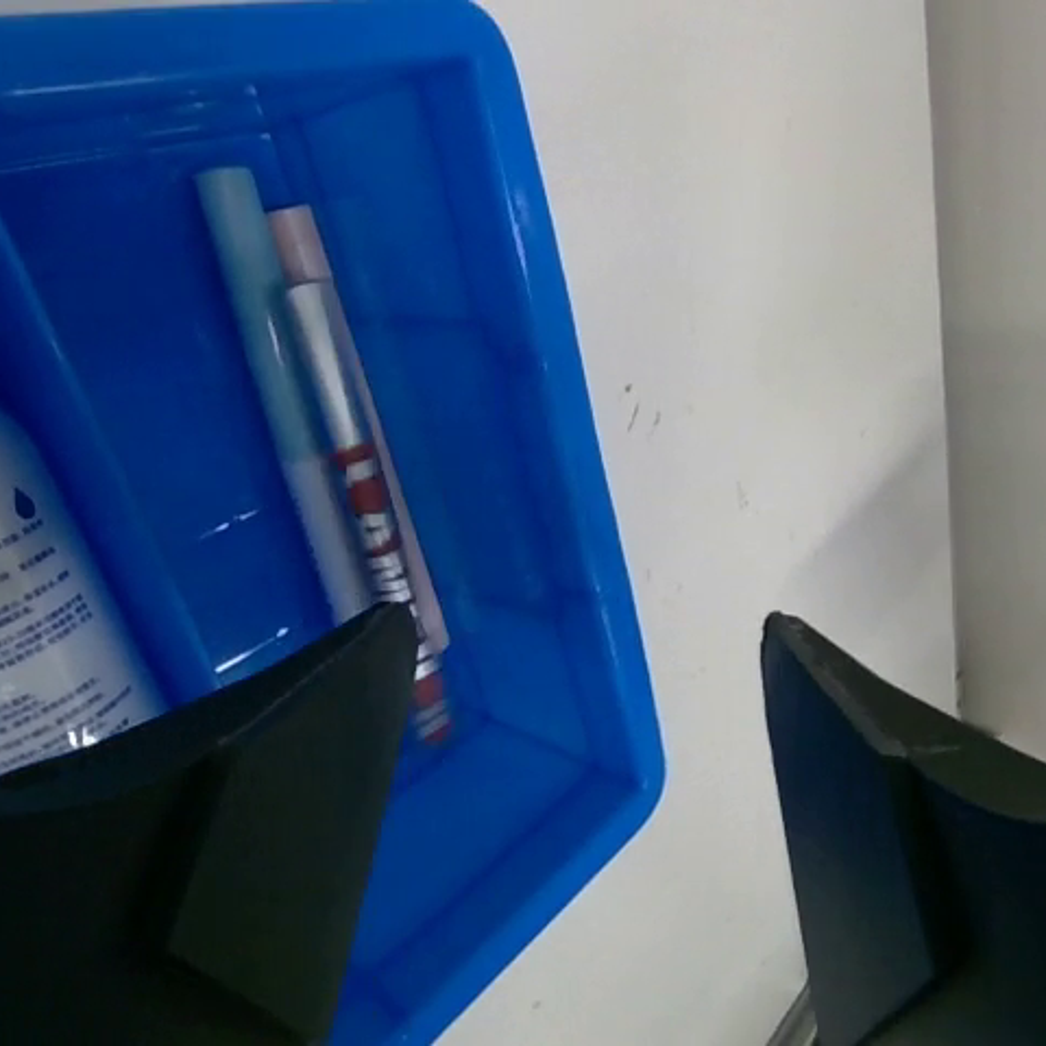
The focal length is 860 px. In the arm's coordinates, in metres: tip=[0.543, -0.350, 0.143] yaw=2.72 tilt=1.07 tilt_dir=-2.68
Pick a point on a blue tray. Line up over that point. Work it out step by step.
Blue tray: pixel (378, 114)
Where the gripper would land: (266, 552)
Offset right in the picture ≈ 0.007 m
Offset up in the picture ≈ 0.102 m
Picture right, in the arm's axes = (cos(yaw), sin(yaw)) = (cos(2.72), sin(2.72)) = (-0.912, 0.409)
Picture up, in the arm's axes = (-sin(yaw), cos(yaw)) = (-0.409, -0.912)
Move = offset right × picture right + offset up × picture up = 0.007 × (-0.912, 0.409) + 0.102 × (-0.409, -0.912) = (-0.048, -0.090) m
New position = tip + move = (0.543, -0.350) + (-0.048, -0.090) = (0.495, -0.440) m
Length of the move = √((-0.048)² + (-0.090)²) = 0.102 m
Lined up before moving (within 0.02 m)? 0.102 ≥ 0.02, so no
